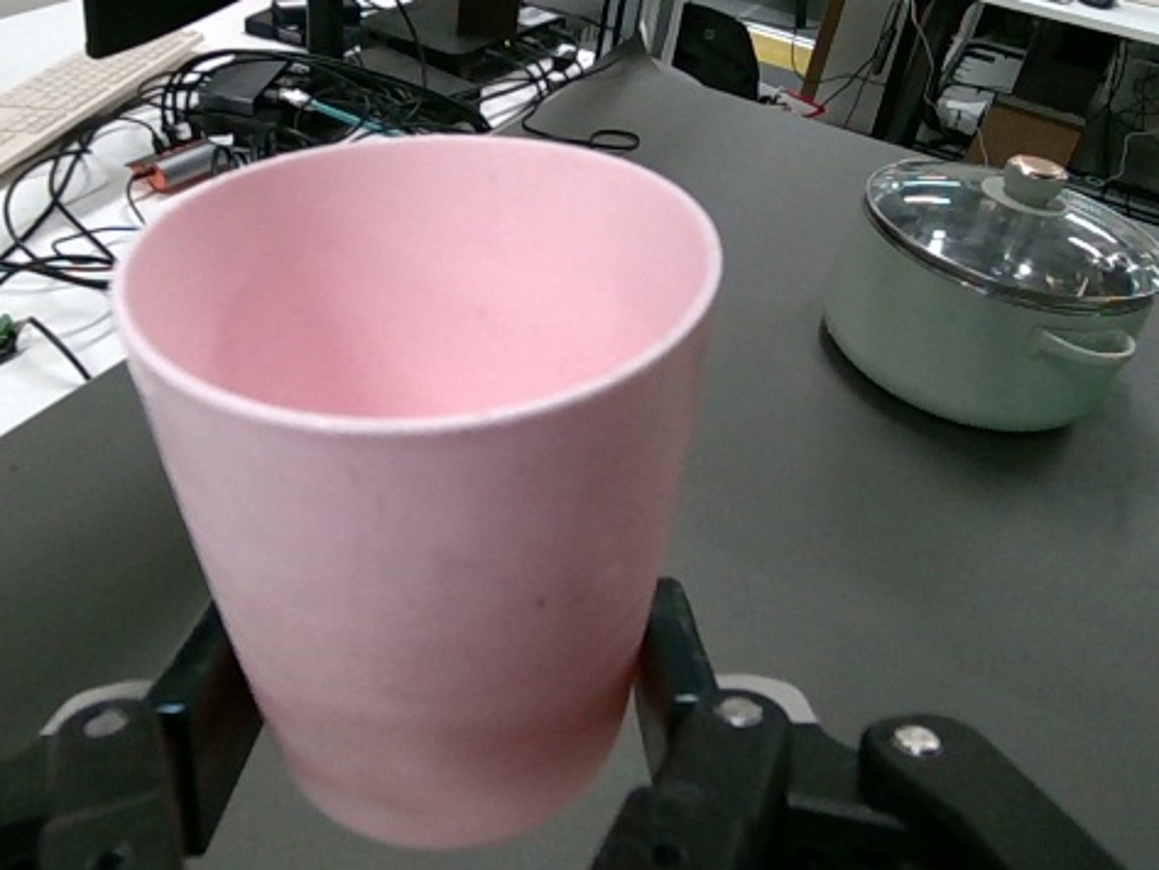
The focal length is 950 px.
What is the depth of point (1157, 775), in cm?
53.9
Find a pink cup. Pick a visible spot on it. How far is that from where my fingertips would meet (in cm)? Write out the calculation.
Where the fingertips would meet: pixel (453, 666), depth ~ 16.4 cm
Pink cup: pixel (415, 351), depth ~ 14.8 cm
Ahead = object depth - fingertip depth = 14.8 - 16.4 = -1.6 cm
Right of the fingertips ~ -0.5 cm
Down from the fingertips ~ -5.5 cm
Distance = sqrt(ahead**2 + right**2 + down**2) = sqrt((-1.6)**2 + (-0.5)**2 + (-5.5)**2) = 5.7 cm
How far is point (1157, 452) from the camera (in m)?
0.778
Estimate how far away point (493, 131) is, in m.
1.133
